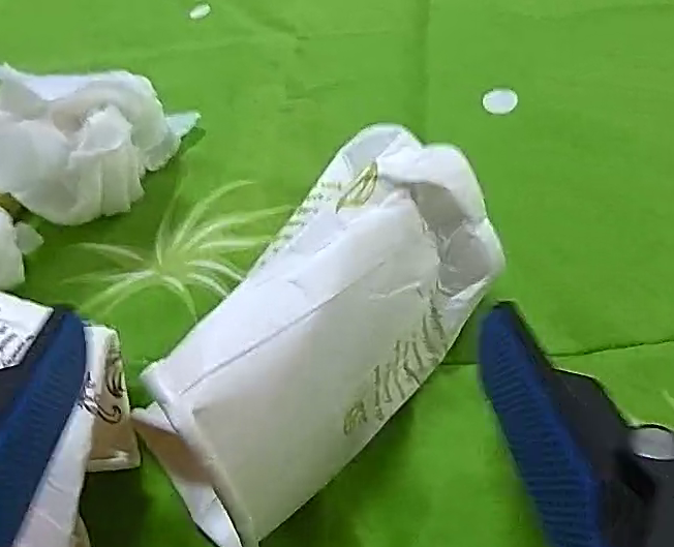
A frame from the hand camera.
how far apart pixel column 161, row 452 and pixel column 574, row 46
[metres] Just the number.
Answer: 0.191
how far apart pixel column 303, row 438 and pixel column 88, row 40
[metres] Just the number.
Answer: 0.259
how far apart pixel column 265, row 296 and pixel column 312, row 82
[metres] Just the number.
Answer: 0.136
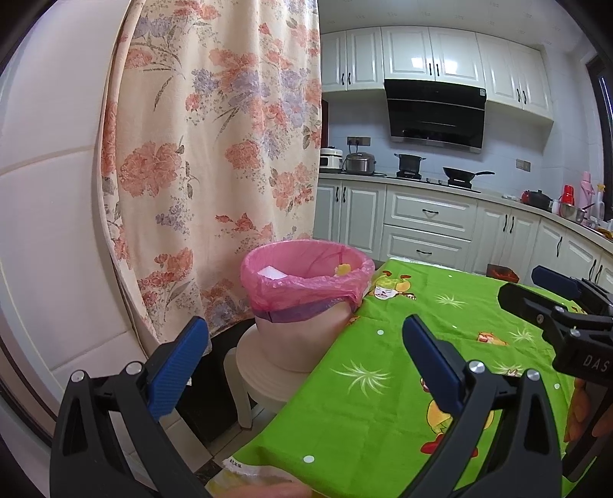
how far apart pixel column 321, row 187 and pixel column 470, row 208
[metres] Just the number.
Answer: 1.258
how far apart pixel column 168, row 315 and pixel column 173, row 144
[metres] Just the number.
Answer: 0.305
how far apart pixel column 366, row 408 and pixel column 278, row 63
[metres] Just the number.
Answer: 0.776
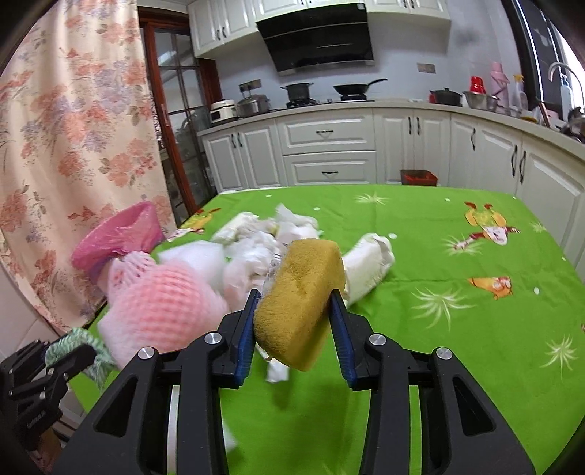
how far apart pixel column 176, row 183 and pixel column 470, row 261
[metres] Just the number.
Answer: 2.197
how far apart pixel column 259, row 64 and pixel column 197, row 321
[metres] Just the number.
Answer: 2.447
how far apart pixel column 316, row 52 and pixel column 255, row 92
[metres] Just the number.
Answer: 0.780
